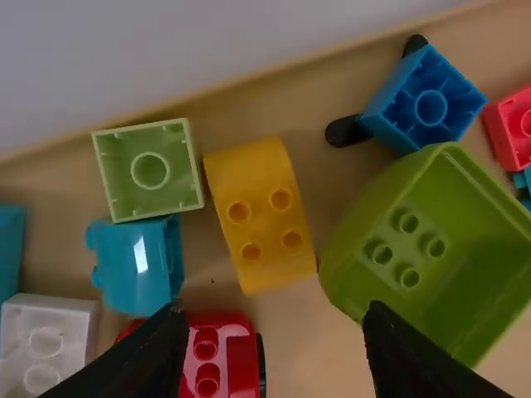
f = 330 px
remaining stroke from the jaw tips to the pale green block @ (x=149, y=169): 4 centimeters
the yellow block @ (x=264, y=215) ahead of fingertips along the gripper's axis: 4 centimeters
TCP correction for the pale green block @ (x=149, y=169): left 5 centimeters / up 3 centimeters
